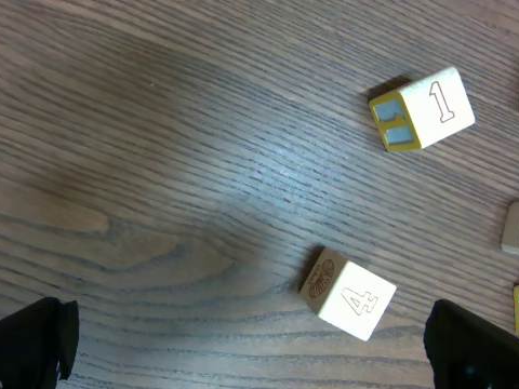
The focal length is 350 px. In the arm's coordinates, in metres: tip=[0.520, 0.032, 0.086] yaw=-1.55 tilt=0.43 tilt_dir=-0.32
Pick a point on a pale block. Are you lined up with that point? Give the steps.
Pale block: at (346, 293)
Where the gripper would land: (209, 252)
Offset right in the image ≈ 0.061 m
Offset up in the image ≈ -0.014 m
Image right, in the arm's axes = (cos(yaw), sin(yaw)) = (cos(-1.55), sin(-1.55)) = (0.021, -1.000)
Image up, in the arm's axes = (-sin(yaw), cos(yaw)) = (1.000, 0.021)
Move = offset right × image right + offset up × image up = 0.061 × (0.021, -1.000) + (-0.014) × (1.000, 0.021) = (-0.013, -0.061) m
New position = tip + move = (0.520, 0.032) + (-0.013, -0.061) = (0.507, -0.029) m
Distance to move = √((-0.013)² + (-0.061)²) = 0.062 m
Lined up (within 0.02 m)? 0.062 ≥ 0.02, so no
